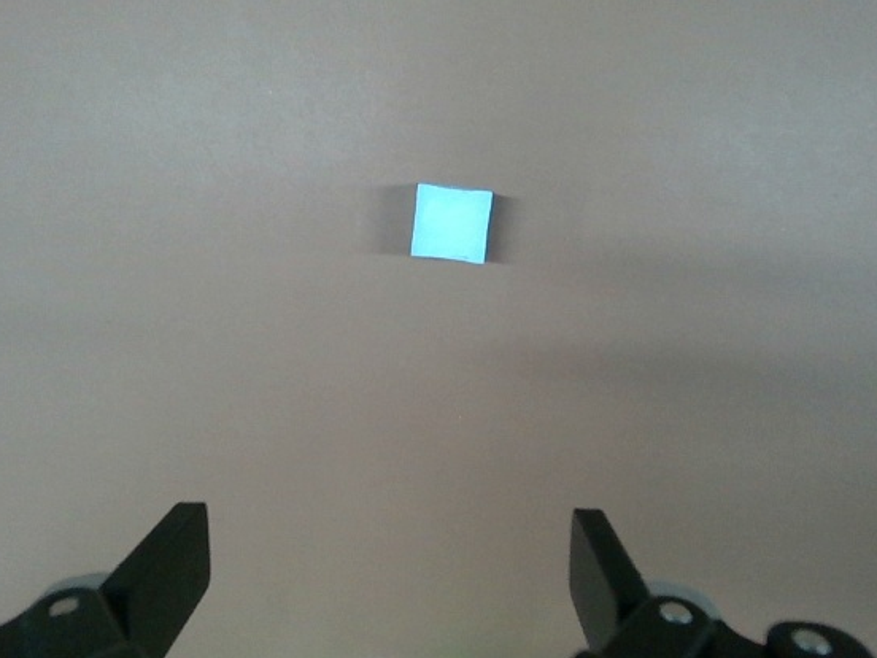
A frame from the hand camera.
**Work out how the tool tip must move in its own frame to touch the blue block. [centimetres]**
Right: 2.7 cm / up: 10.8 cm / forward: 34.8 cm

